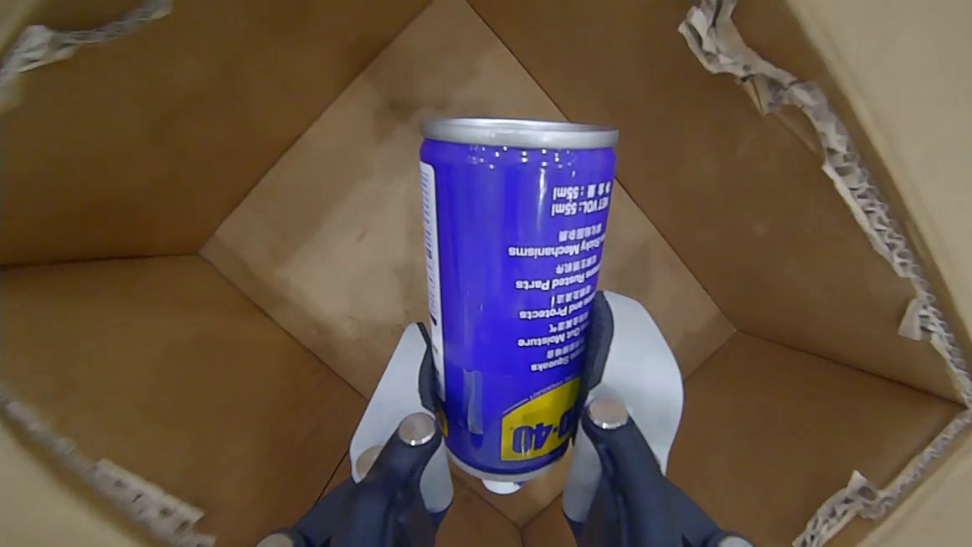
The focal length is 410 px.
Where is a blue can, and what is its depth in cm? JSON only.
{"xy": [515, 196], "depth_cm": 7.6}
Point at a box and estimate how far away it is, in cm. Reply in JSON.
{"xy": [831, 235], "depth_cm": 14.0}
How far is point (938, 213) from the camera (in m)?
0.11
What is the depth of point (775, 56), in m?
0.10
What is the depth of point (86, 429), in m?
0.13
